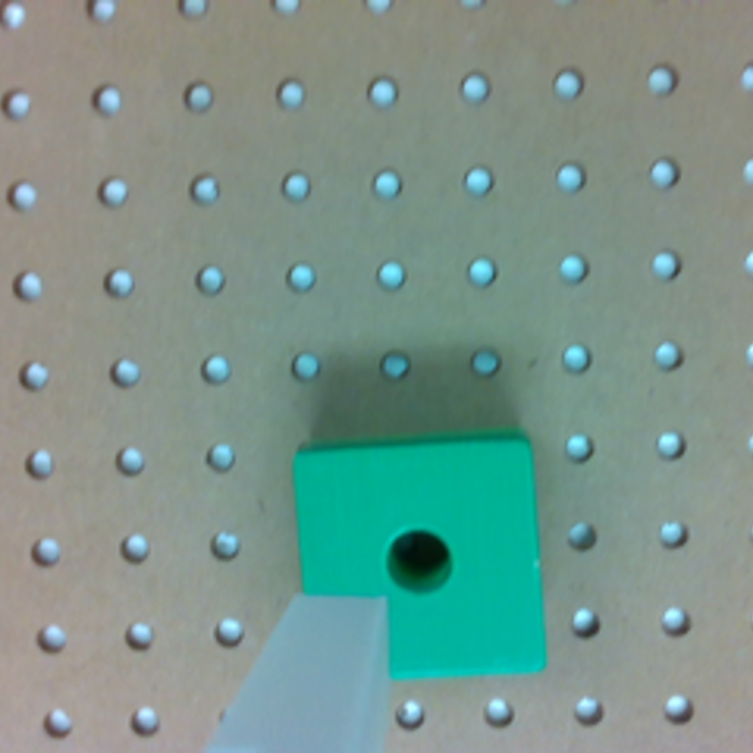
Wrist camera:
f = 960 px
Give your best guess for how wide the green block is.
Just about 5.9 centimetres.
